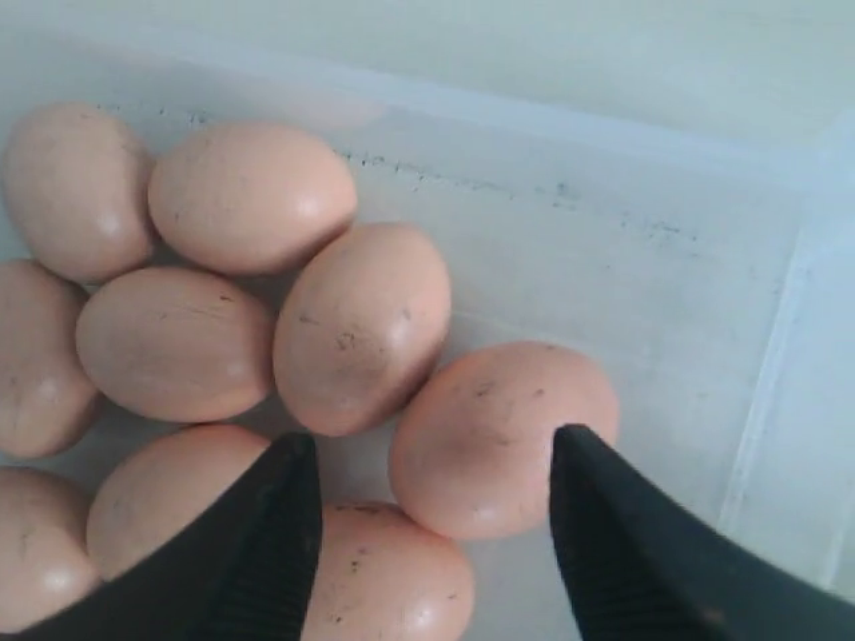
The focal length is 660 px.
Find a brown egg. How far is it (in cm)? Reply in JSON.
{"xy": [366, 313], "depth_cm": 15.2}
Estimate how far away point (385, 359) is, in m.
0.153
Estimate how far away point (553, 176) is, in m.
0.193
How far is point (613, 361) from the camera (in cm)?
18.7
